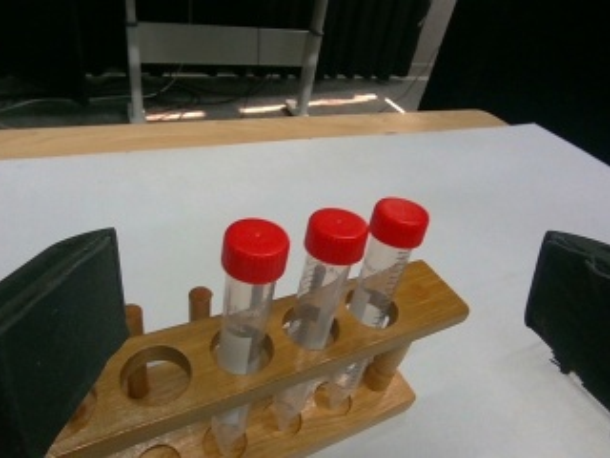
Looking at this photo, what's the depth of the pale brown wooden tube rack at (155,424) (inches)? Round it. -> Approximately 5in
I want to know how far the red cap at (256,239) is from the camera. (in inches) Round it. -> Approximately 5in
